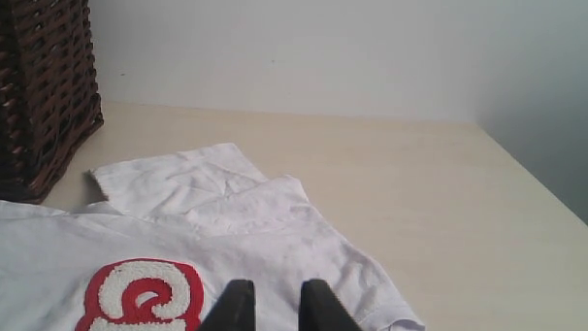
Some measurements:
Query: As a diptych made by cutting this image in two, which panel omits the part of the basket at (32, 97), right or left?
Result: right
Query: In photo terms, if a rope tied to the white T-shirt at (198, 210) is pulled rightwards, does the white T-shirt at (198, 210) move toward the centre or away from the centre?
Result: toward the centre
Query: Which side should I shove the white T-shirt at (198, 210) from, left or right, so it slides out of the frame across the closer side edge?
Result: right
